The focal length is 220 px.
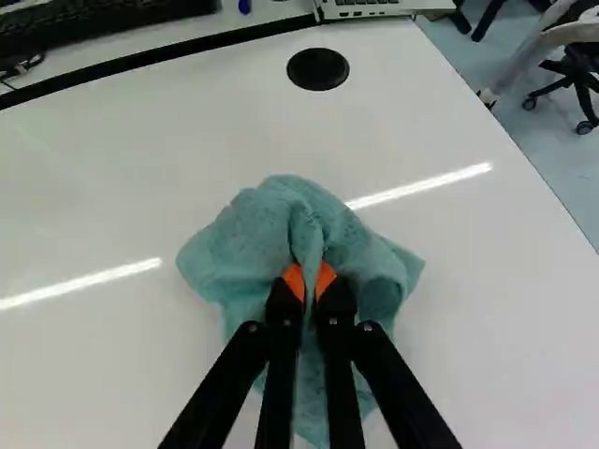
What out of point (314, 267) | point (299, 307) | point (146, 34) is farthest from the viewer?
point (146, 34)

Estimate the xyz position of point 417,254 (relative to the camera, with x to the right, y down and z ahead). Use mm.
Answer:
(109, 22, 221)

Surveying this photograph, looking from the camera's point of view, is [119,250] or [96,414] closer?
[96,414]

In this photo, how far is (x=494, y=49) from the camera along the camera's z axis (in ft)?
5.019

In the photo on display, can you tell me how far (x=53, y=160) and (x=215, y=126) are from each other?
0.202m

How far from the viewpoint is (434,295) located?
20.7 cm

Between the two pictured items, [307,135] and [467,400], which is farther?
[307,135]

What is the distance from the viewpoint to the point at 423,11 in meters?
0.350

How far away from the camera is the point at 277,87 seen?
307 millimetres

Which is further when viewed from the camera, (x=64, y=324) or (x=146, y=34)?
(x=146, y=34)

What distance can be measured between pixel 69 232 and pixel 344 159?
1.016 ft

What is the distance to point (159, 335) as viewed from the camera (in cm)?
19.4

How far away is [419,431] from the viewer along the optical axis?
7.8 cm

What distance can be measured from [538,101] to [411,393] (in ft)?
6.819

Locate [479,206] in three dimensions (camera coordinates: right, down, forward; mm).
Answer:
(186, -28, 240)

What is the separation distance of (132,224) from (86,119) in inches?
7.37

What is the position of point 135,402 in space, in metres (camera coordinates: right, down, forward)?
(-0.139, 0.137, 0.175)

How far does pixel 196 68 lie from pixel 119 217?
0.240 m

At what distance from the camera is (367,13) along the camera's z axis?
13.46 inches

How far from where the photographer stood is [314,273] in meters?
0.147

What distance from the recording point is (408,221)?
0.234m

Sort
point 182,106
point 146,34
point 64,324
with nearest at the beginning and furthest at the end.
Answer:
point 64,324 < point 182,106 < point 146,34

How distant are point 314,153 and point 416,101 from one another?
16.1 centimetres
